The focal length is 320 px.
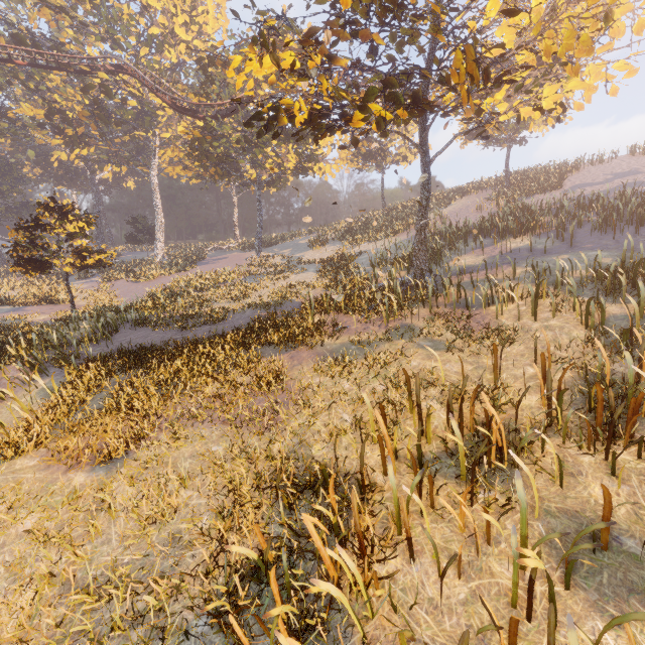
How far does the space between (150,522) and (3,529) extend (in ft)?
8.15

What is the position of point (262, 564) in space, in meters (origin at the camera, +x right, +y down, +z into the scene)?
(-0.73, 2.94, 3.92)

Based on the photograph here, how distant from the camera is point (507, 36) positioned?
352 inches

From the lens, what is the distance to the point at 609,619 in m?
3.12

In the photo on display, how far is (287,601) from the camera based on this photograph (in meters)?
3.85

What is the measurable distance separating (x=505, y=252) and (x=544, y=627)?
15862mm

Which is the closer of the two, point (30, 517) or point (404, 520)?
point (404, 520)

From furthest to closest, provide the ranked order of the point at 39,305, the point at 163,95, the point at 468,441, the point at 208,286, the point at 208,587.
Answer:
the point at 163,95 > the point at 39,305 > the point at 208,286 > the point at 468,441 > the point at 208,587

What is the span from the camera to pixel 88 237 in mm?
21453

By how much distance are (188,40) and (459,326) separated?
4877 centimetres

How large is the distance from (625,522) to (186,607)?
5.41m

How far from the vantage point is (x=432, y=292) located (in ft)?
42.5

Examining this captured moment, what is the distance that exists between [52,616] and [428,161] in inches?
577

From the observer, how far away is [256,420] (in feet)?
23.4

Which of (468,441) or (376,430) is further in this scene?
(376,430)

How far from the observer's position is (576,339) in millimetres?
7988

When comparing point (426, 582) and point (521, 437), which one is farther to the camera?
point (521, 437)

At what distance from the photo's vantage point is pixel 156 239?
45.4m

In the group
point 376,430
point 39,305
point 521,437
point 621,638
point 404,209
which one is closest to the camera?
point 621,638

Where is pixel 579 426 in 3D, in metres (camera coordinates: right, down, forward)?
(4.15, 1.68, 5.19)

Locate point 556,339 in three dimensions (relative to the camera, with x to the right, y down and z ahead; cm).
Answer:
(595, 42, 819)

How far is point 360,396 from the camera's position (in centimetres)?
752

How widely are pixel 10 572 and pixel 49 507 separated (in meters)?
1.13
